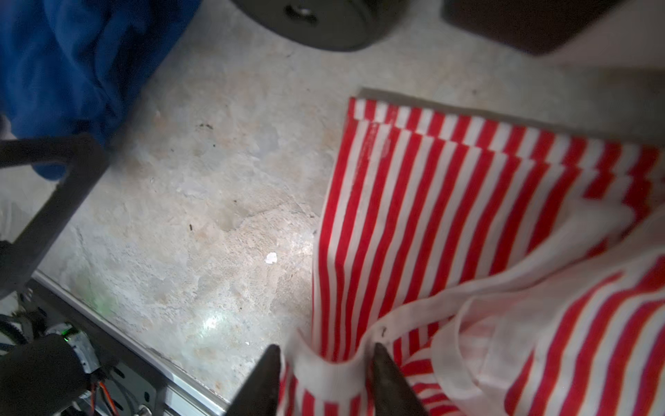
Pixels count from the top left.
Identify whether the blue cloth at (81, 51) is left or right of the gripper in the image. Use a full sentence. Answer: Horizontally, the blue cloth at (81, 51) is offset from the gripper to the left.
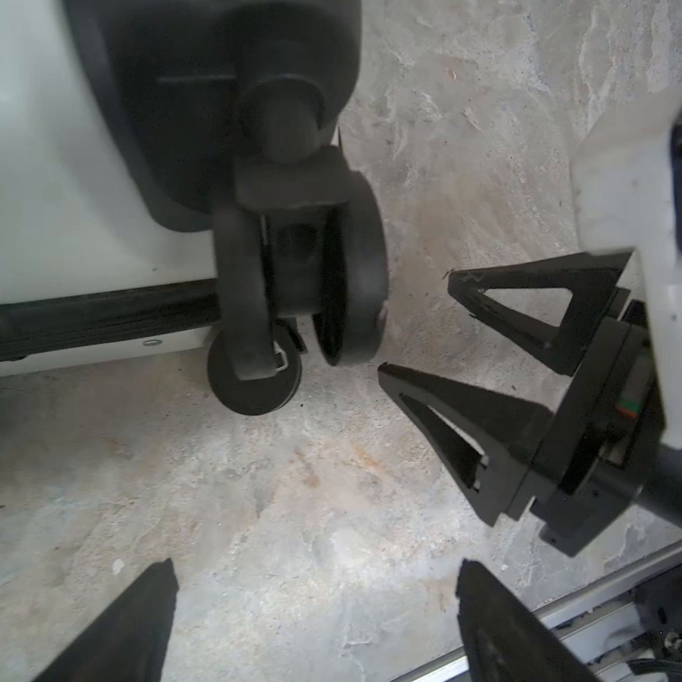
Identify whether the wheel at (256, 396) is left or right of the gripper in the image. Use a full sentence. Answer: Horizontally, the wheel at (256, 396) is offset from the gripper to the left.
